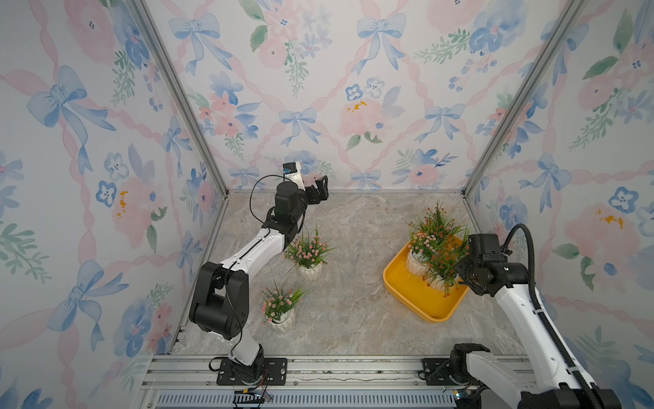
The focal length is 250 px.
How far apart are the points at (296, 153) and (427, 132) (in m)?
0.55
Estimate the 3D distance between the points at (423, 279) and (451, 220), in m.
0.26
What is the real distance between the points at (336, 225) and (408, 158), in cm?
43.6
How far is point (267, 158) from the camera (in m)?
1.12
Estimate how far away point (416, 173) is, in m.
1.19
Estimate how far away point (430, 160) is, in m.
1.13
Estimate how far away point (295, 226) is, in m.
0.69
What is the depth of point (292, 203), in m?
0.66
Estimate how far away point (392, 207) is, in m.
1.17
